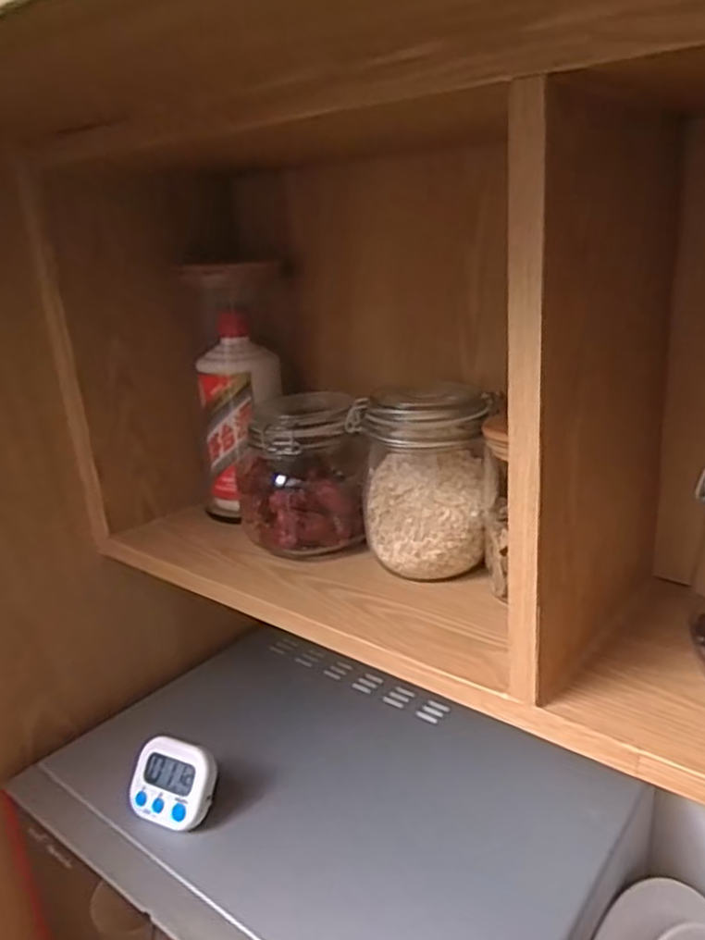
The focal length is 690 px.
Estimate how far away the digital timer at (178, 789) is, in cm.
52.8
